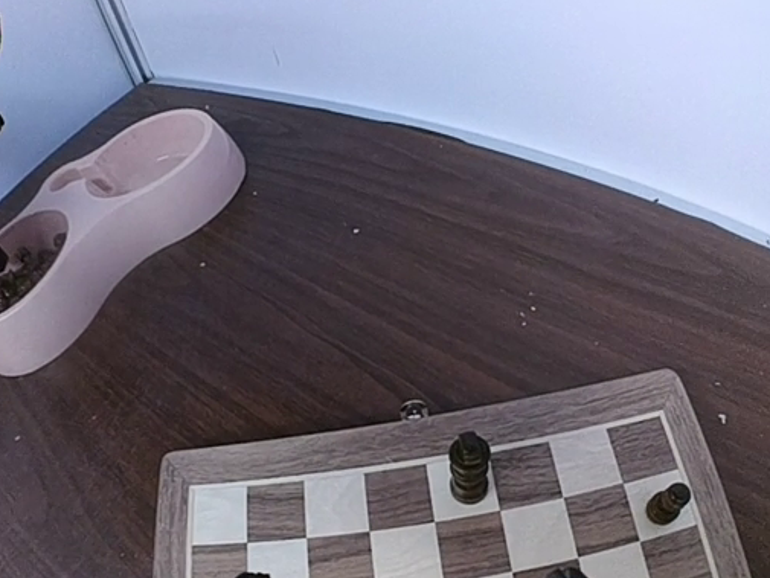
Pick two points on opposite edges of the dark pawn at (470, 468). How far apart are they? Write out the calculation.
True size ≈ 1.5 cm
Edges: (450, 468), (488, 468)
Size in the image = 488 - 450 = 38 px
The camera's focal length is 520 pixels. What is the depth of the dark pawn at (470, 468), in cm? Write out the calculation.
Distance = focal length · true size / size in the image = 520 · 1.5 / 38 = 20.5 cm
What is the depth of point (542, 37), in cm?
35.0
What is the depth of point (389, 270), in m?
0.353
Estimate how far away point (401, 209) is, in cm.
38.9
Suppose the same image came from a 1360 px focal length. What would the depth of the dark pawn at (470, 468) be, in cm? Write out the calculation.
Distance = focal length · true size / size in the image = 1360 · 1.5 / 38 = 53.7 cm
